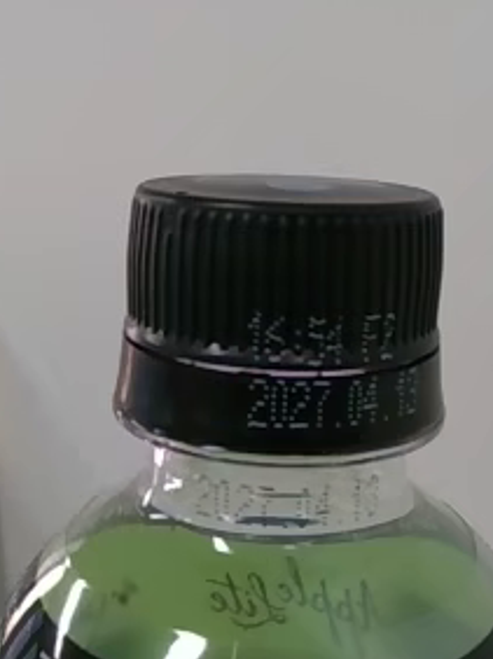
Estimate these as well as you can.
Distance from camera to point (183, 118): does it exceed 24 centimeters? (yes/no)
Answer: yes
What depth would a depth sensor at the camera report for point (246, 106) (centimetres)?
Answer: From where the picture was taken, point (246, 106) is about 44.2 centimeters away.
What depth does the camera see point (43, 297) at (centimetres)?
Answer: Along the camera's viewing axis, point (43, 297) is 66.9 centimeters out.
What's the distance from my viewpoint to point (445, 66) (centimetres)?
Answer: The photo places point (445, 66) at a depth of 34.8 centimeters.
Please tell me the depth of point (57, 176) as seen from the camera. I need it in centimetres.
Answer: Point (57, 176) lies at roughly 59.8 centimeters from the camera.
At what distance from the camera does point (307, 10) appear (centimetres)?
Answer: From the viewpoint of this photo, point (307, 10) is 39.2 centimeters away.
